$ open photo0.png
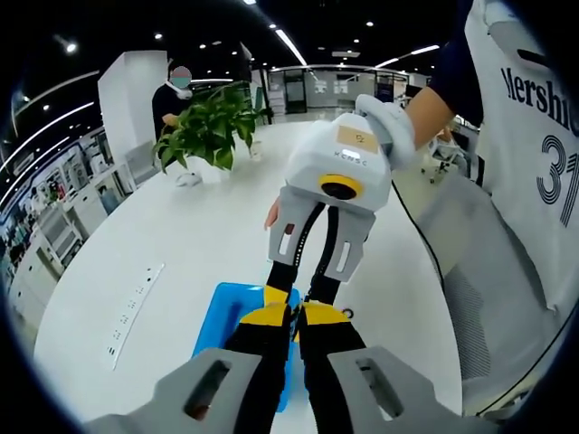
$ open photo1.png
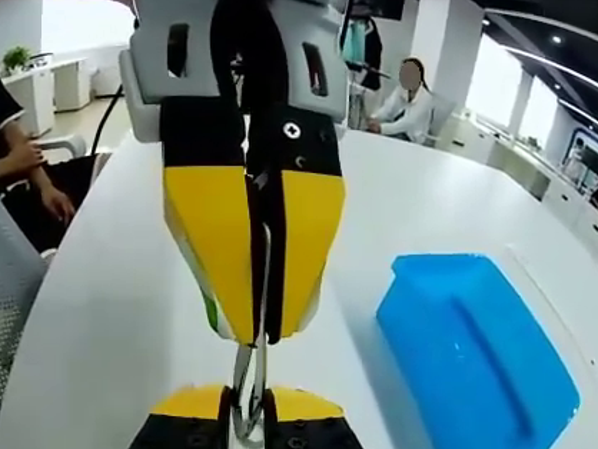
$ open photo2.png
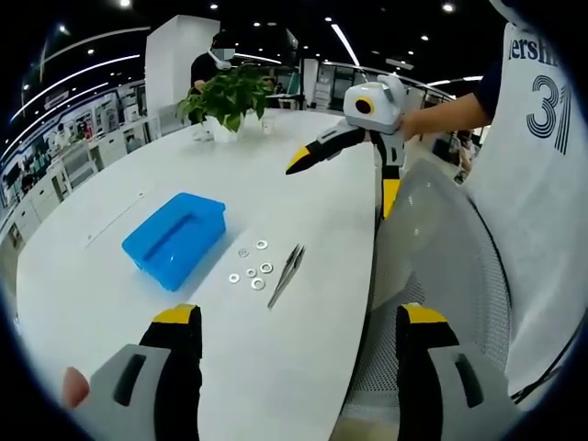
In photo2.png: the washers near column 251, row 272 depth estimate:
274 mm
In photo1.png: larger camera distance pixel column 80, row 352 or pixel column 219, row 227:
pixel column 80, row 352
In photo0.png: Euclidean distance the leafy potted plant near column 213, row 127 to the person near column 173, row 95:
1075 mm
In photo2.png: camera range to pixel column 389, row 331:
214 mm
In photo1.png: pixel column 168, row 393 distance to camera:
135 mm
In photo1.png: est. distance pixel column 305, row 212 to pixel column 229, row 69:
52 mm
